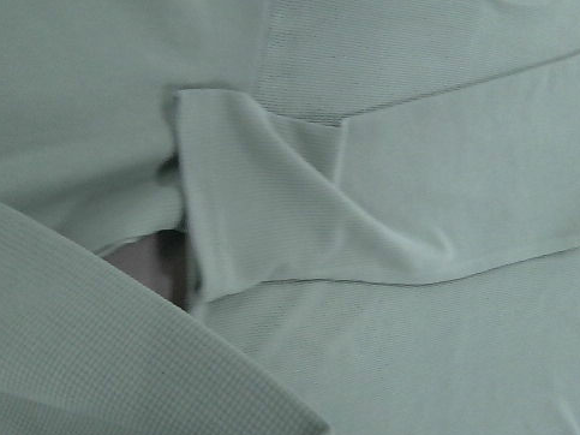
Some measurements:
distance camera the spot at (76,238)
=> around 12 inches
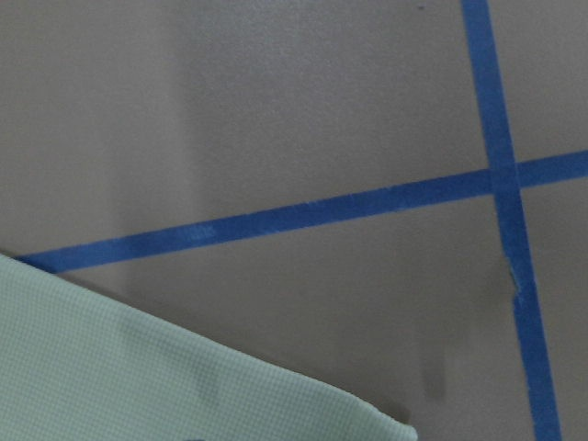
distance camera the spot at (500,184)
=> around 7 inches
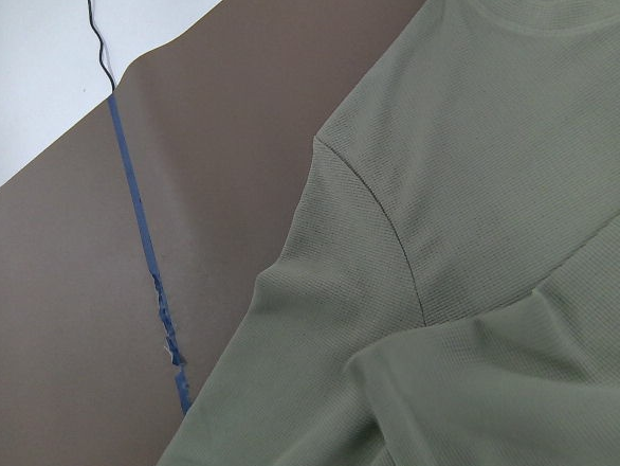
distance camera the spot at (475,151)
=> around 12 inches
